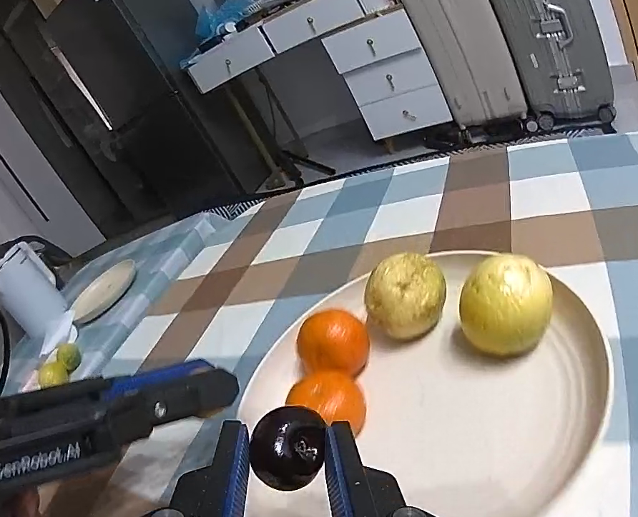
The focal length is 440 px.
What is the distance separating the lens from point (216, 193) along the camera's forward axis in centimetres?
220.1

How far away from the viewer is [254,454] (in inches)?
4.49

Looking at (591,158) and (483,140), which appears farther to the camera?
(483,140)

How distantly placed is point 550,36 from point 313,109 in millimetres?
1256

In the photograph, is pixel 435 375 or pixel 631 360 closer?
pixel 631 360

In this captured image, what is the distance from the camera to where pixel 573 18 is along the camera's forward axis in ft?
3.742

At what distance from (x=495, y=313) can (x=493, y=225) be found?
14.8 cm

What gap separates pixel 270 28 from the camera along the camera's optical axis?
1577 mm

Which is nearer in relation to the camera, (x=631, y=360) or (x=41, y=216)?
(x=631, y=360)

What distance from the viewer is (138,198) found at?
8.276ft

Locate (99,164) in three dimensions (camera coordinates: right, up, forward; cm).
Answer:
(-132.7, 62.4, 242.6)

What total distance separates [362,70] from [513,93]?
0.574m

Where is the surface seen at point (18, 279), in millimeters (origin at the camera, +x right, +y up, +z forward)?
(-744, -25, 911)

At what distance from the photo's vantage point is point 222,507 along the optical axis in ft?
0.249

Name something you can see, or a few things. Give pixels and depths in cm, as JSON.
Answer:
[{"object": "dark plum", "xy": [287, 448], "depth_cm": 11.2}]

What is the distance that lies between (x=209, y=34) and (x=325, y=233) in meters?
1.791

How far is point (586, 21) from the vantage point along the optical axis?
1127mm

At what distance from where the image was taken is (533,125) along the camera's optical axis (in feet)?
4.768
